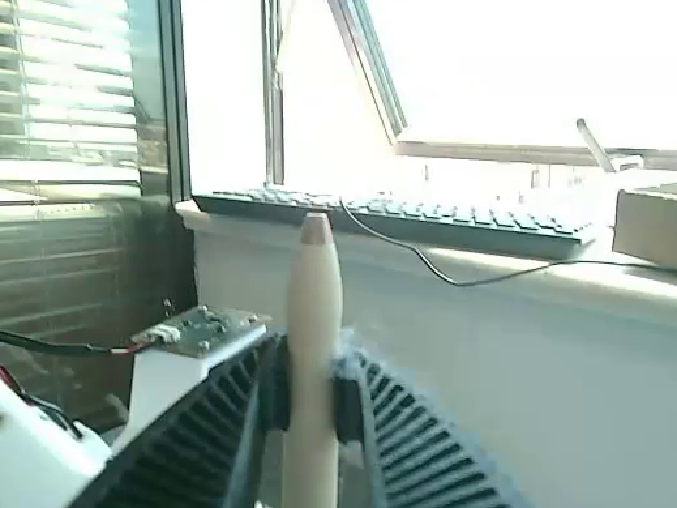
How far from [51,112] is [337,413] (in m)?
0.732

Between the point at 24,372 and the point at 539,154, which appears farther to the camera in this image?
the point at 539,154

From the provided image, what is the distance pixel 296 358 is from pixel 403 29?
3.223 ft

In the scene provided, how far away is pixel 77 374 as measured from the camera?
2.519 feet

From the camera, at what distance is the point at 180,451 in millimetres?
93

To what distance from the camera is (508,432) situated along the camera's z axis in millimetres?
557

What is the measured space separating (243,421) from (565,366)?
0.463 metres

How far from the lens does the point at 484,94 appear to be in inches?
37.76

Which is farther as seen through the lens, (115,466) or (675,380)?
(675,380)

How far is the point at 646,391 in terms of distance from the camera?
1.525 ft

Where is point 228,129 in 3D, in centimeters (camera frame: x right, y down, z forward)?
(-17.3, -19.6, 92.8)

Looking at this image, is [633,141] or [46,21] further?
[633,141]

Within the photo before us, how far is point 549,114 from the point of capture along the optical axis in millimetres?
901

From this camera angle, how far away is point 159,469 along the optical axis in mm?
90

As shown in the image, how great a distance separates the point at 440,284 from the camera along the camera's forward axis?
1.894 feet

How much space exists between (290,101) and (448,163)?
0.301 meters

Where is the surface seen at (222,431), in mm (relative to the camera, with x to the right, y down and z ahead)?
(-19, 29, 98)

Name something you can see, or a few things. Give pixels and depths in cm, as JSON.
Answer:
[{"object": "keyboard", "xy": [397, 218], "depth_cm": 54.7}]
